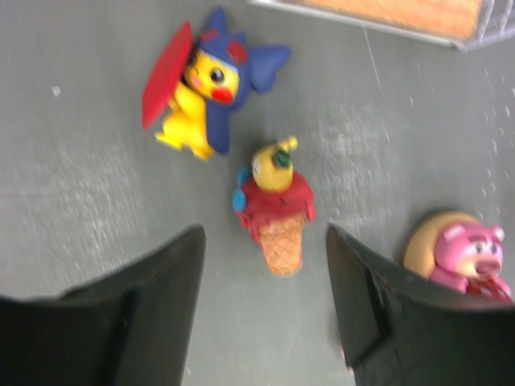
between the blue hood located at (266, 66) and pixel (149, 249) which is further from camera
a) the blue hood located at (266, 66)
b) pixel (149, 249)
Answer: b
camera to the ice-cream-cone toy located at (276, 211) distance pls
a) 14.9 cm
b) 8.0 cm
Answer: a
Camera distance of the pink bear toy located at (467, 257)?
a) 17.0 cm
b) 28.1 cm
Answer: a
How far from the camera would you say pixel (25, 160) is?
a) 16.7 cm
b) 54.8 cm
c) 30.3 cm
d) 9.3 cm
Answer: a
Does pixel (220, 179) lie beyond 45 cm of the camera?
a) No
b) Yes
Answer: a
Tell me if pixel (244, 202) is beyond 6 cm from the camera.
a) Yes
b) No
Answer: a
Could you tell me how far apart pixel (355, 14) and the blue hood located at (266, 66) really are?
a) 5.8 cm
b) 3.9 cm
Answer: a
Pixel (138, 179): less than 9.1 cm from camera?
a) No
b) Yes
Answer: a
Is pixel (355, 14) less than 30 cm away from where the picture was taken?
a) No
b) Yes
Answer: b
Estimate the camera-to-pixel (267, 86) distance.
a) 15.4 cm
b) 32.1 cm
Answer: a
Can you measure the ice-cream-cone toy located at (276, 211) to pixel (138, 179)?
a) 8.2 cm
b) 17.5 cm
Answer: a
